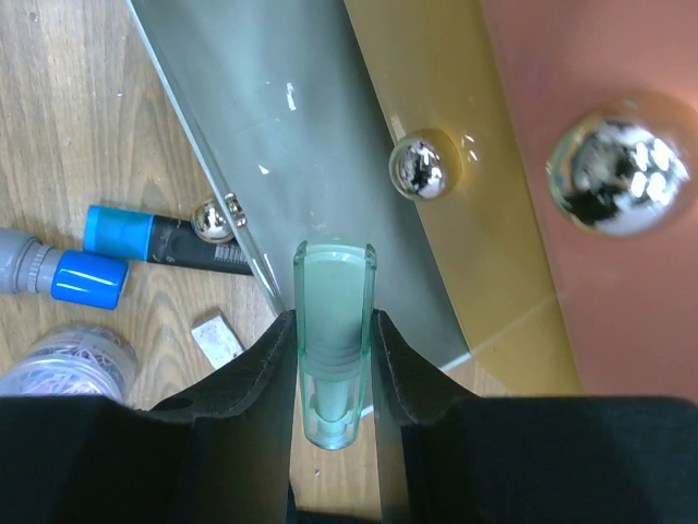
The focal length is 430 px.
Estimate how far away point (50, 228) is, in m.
0.232
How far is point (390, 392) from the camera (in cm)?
8.1
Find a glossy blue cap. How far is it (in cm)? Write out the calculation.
Location: (117, 234)
Edge pixels: (114, 256), (121, 210)
Size in the image = sqrt((121 - 114)^2 + (256 - 210)^2) = 47 px
Real size: about 2.5 cm
Depth = focal length * real size / size in the image = 430 * 2.5 / 47 = 22.9 cm
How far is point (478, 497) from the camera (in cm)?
3.5
